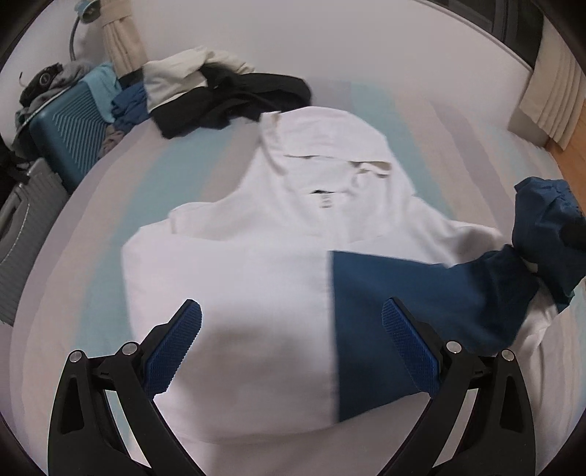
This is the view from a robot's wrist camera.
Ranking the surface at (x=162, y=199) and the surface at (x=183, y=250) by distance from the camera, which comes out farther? surface at (x=162, y=199)
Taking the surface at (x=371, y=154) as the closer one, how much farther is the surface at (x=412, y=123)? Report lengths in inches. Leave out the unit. 5.0
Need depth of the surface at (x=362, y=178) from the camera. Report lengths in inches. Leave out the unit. 13.4
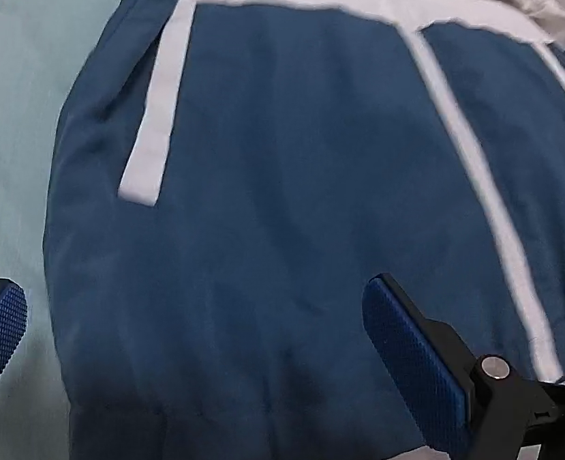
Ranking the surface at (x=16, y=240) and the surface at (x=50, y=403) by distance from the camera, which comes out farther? surface at (x=16, y=240)
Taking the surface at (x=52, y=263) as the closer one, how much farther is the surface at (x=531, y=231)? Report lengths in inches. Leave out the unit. 3.0
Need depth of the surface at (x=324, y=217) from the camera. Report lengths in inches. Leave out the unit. 8.3
